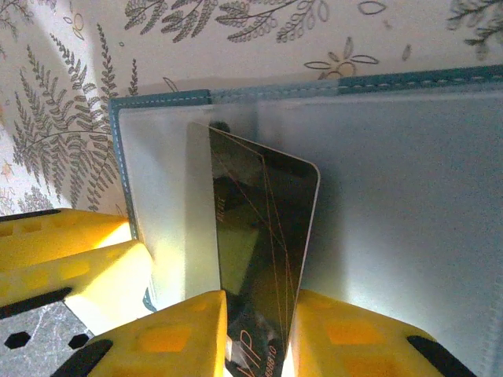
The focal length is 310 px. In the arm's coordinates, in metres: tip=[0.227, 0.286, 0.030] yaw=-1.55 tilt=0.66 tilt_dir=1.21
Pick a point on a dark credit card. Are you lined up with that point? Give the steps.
Dark credit card: at (258, 212)
Where the gripper would land, going straight down: (260, 303)
Error right in the image ~ 0.000 m
Error up in the image ~ 0.028 m
Image right, in the arm's axes = (cos(yaw), sin(yaw)) = (cos(-1.55), sin(-1.55)) = (0.021, -1.000)
Image up, in the arm's axes = (-sin(yaw), cos(yaw)) = (1.000, 0.021)
Move = error right * image right + error up * image up = 0.000 * (0.021, -1.000) + 0.028 * (1.000, 0.021) = (0.028, 0.001) m
Goal = tip + move = (0.227, 0.286) + (0.028, 0.001) = (0.255, 0.287) m
Distance to move = sqrt(0.028**2 + 0.001**2) = 0.028 m
Lined up (within 0.02 m)? 0.028 >= 0.02, so no
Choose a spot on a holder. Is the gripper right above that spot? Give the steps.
Holder: at (393, 81)
Where the gripper would land, going straight down: (260, 303)
Error right in the image ~ 0.031 m
Error up in the image ~ 0.063 m
Image right, in the arm's axes = (cos(yaw), sin(yaw)) = (cos(-1.55), sin(-1.55)) = (0.021, -1.000)
Image up, in the arm's axes = (-sin(yaw), cos(yaw)) = (1.000, 0.021)
Move = error right * image right + error up * image up = 0.031 * (0.021, -1.000) + 0.063 * (1.000, 0.021) = (0.064, -0.030) m
Goal = tip + move = (0.227, 0.286) + (0.064, -0.030) = (0.291, 0.256) m
Distance to move = sqrt(0.064**2 + (-0.030)**2) = 0.071 m
Lined up (within 0.02 m)? 0.071 >= 0.02, so no
